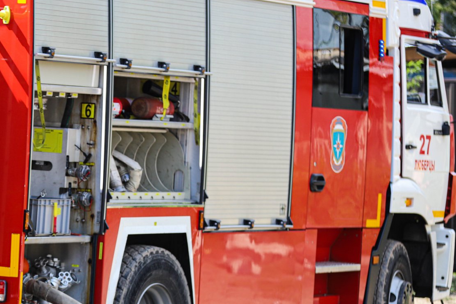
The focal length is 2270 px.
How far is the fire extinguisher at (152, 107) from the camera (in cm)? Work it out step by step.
Edge pixels: (130, 107), (174, 107)
Real span: about 31.9 cm
Span in pixels = 174 - 130 = 44 px
Distance from the camera = focal length * real span / span in pixels = 2270 * 31.9 / 44 = 1645.8 cm
